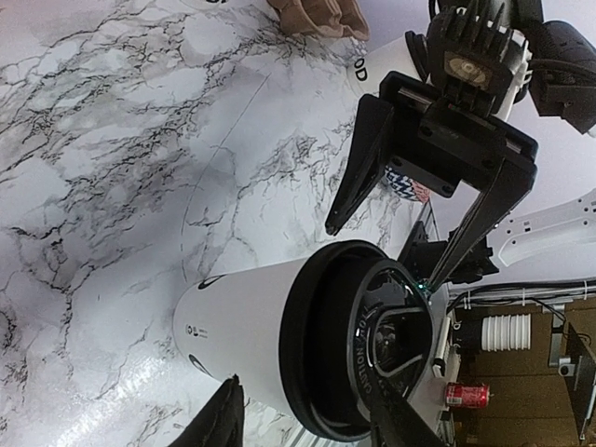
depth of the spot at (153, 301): 0.169m.
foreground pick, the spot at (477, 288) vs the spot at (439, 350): The spot at (439, 350).
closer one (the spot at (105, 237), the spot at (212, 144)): The spot at (105, 237).
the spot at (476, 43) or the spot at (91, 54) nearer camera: The spot at (476, 43).
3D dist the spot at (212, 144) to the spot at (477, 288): 0.730m.
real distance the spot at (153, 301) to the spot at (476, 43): 0.200m.
